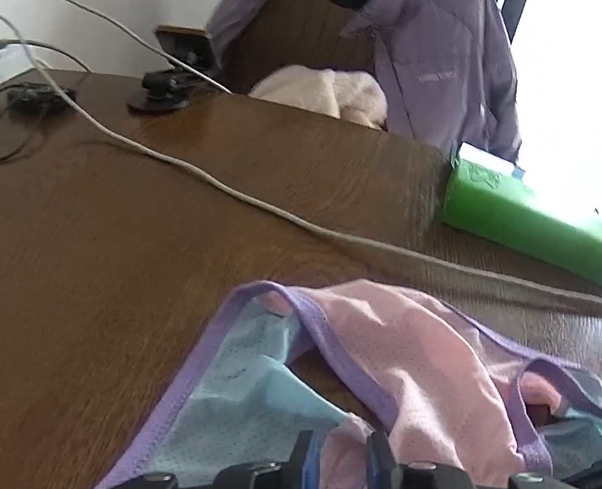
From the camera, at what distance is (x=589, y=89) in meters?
1.102

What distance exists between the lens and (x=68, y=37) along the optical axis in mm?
700

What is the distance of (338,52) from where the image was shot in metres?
0.786

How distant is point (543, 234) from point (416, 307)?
0.159 meters

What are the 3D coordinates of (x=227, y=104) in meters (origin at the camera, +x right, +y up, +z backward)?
(-0.073, 0.138, -0.462)

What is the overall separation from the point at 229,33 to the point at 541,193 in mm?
653

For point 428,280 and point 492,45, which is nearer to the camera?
point 428,280

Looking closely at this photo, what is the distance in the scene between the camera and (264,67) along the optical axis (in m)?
0.846

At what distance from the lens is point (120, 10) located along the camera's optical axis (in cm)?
79.6

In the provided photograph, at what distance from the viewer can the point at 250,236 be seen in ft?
0.979

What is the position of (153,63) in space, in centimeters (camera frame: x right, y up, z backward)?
(-32.2, 40.0, -98.3)

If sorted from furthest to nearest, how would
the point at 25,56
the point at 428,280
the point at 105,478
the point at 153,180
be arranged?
the point at 25,56, the point at 153,180, the point at 428,280, the point at 105,478

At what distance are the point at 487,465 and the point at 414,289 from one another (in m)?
0.126

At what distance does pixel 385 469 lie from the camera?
0.105 meters

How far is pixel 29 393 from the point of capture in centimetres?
19.0

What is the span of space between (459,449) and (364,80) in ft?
1.961

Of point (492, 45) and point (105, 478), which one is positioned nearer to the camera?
point (105, 478)

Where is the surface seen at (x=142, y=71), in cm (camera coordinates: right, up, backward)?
(-33.3, 37.3, -95.0)

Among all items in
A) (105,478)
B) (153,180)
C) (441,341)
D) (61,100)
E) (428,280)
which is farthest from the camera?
(61,100)

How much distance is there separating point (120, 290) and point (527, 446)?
0.215m

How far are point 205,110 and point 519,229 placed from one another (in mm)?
294

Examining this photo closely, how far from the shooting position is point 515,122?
82.6 centimetres

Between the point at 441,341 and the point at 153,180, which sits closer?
the point at 441,341
